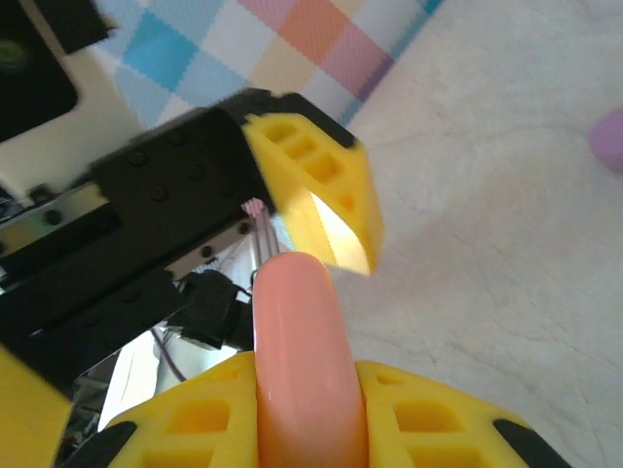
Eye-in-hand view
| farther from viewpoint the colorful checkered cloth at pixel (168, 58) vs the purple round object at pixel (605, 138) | the colorful checkered cloth |
